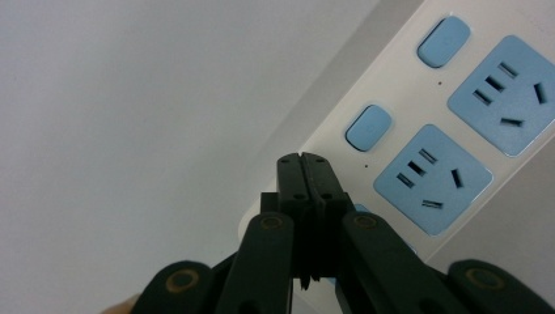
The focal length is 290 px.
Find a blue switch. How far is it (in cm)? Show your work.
Position in the image: (369, 126)
Edge pixels: (352, 146), (383, 110)
Size in the image = √((383 - 352)² + (146 - 110)²) = 48 px
Real size ≈ 1.8 cm
Depth = focal length · real size / size in the image = 290 · 1.8 / 48 = 10.9 cm
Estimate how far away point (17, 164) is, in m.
0.169
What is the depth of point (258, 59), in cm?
14.6
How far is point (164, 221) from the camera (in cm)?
16.1
